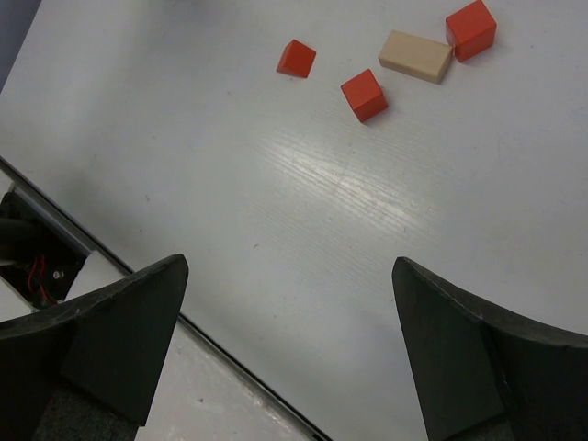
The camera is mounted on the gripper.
**Question:** In the approach direction, what's the distance between the fingertips and the red-orange cube @ x=364, y=94?
**Answer:** roughly 20.4 cm

**Question:** Report fingertip-to-tan cube @ x=419, y=57 range.
**Answer:** roughly 25.5 cm

**Question:** Is the red-orange cube @ x=364, y=94 leftwards compared to the claw? Write 1 for yes and 0 for no.
**Answer:** 0

